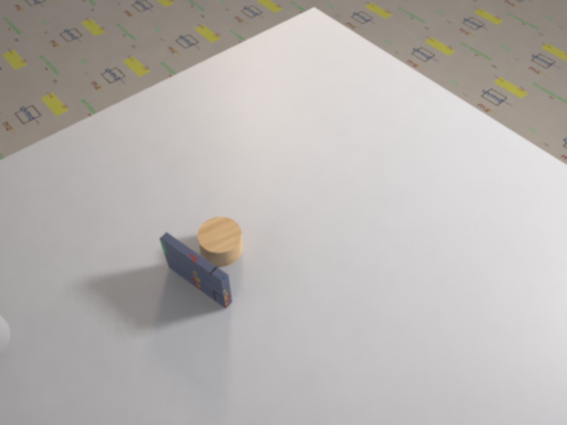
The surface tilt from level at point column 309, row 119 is 0°.
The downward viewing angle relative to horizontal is 53°.
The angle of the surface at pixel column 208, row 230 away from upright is 90°.
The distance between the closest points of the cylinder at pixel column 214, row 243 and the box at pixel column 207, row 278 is 0.017 meters.
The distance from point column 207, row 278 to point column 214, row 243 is 0.046 meters.
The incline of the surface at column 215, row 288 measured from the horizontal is 90°.
